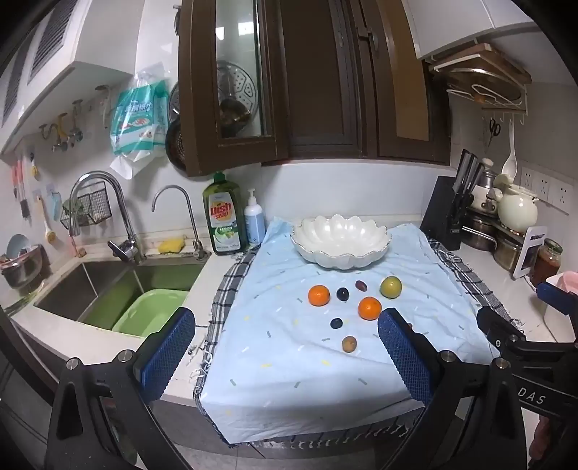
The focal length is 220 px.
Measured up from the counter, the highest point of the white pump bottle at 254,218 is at 145 mm.
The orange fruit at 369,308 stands 33 mm high.
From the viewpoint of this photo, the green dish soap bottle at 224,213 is 622 mm away.
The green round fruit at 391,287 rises 40 mm from the counter.
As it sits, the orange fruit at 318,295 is 31 mm tall.
